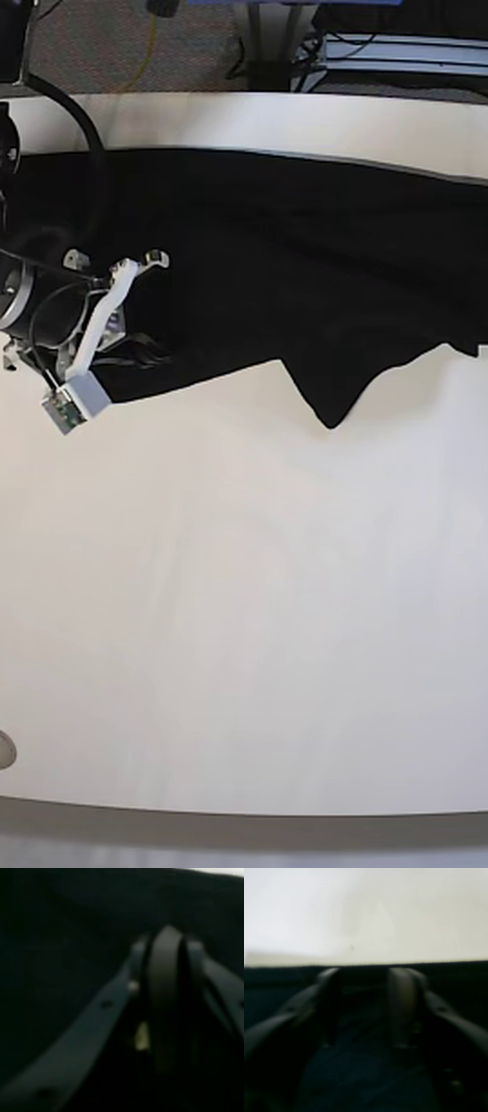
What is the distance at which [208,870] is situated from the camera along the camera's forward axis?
0.153 metres

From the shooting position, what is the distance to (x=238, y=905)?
0.139 meters

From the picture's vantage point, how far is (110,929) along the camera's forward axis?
16.5 centimetres

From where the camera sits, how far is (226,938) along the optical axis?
0.140m

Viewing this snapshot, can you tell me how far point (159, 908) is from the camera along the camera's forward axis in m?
0.155

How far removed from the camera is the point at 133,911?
16.0cm

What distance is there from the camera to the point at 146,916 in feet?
0.516

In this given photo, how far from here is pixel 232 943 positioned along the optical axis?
13.8 cm

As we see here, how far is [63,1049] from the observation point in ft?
0.236
